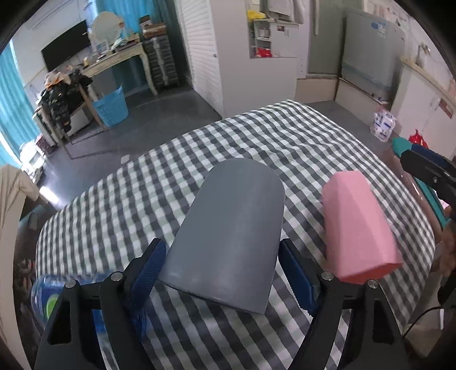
**width check, the grey cup @ column 231, row 233 vs 0.1 m: is it wider
Write 1 for yes and 0 for no.**
0

**The checked tablecloth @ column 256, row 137 and the pink faceted cup @ column 359, row 225: which of them is farther from the lens?**
checked tablecloth

